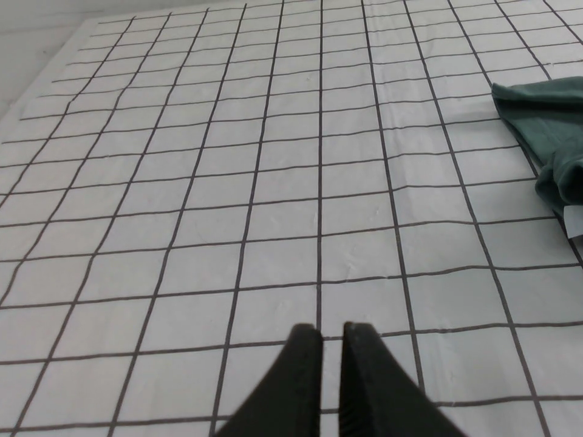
Input: How far is the point at (251, 48) from me, looking through this camera?
Output: 0.584 metres
Input: Depth of the point at (299, 402) from the viewer?
Output: 0.082 metres
Input: how far away is the point at (350, 391) from the camera in this shot
Output: 0.097 metres
Input: Give the depth of the point at (277, 378) relative to the camera.
Output: 0.090 metres
Input: Need depth of the point at (497, 209) from the camera.
Output: 0.330 metres
Input: Estimate how far the point at (251, 48) lies from the point at (350, 391) in the physical scene.
Output: 0.532 metres
